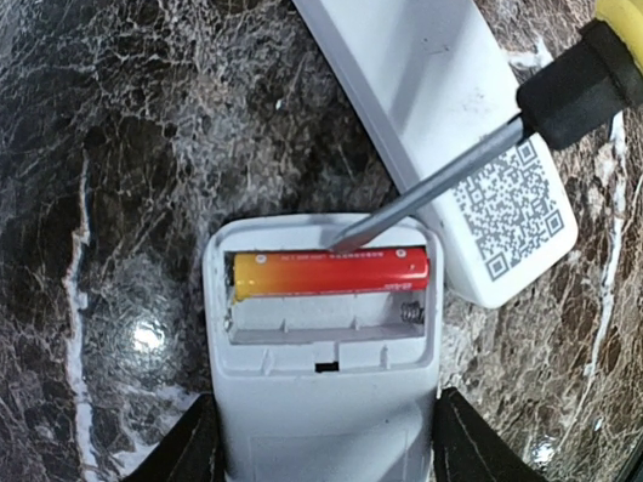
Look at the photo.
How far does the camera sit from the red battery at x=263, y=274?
Roughly 8.8 centimetres.
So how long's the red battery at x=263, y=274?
Roughly 4.3 centimetres.
